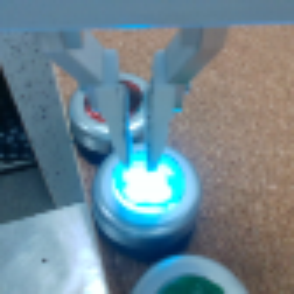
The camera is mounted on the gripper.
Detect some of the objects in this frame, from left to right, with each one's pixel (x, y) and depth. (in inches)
grey metal frame: [29, 75]; 45.3 in
glowing blue button: [141, 187]; 8.6 in

